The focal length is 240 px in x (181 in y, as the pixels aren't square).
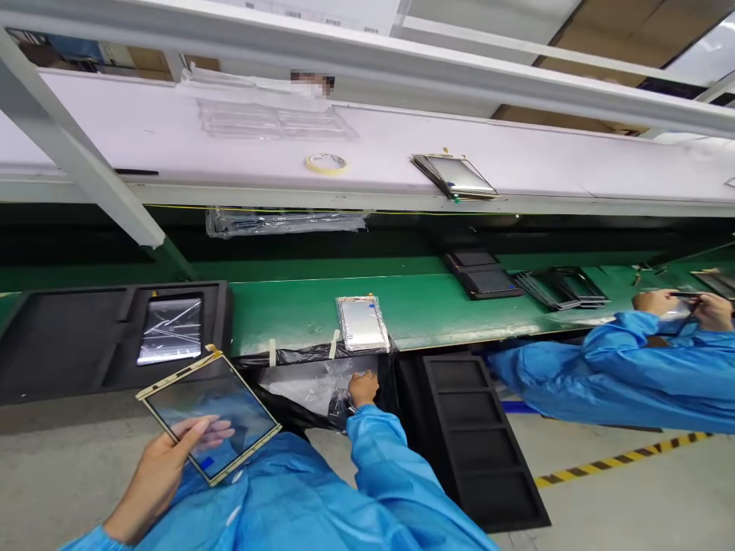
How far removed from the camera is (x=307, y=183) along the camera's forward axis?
1.447ft

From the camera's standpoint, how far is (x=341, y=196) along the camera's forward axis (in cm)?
46.3

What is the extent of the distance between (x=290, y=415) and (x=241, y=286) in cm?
56.6

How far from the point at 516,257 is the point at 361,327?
90.9 cm

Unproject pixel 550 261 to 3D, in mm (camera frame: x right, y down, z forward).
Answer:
(862, -93, 1298)

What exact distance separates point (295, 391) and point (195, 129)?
107.5 centimetres

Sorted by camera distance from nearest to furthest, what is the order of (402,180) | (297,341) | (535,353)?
(402,180) → (297,341) → (535,353)

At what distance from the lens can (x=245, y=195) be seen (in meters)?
0.402

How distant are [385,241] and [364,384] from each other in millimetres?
1031

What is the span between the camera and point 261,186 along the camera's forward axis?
1.349 feet

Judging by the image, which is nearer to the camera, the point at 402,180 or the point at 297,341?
the point at 402,180

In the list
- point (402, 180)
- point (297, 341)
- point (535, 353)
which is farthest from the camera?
point (535, 353)

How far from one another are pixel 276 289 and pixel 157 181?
51.3 cm

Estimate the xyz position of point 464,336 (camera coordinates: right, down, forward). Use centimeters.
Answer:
(31.7, 26.9, 87.0)

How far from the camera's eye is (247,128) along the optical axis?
50.3 centimetres

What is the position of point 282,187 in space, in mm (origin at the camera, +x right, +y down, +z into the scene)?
(-160, -221, 423)

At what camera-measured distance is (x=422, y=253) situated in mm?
1551

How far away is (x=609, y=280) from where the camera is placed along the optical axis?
1.354m

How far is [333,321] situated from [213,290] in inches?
14.90

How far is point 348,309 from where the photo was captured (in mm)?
794

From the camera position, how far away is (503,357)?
126.2 cm
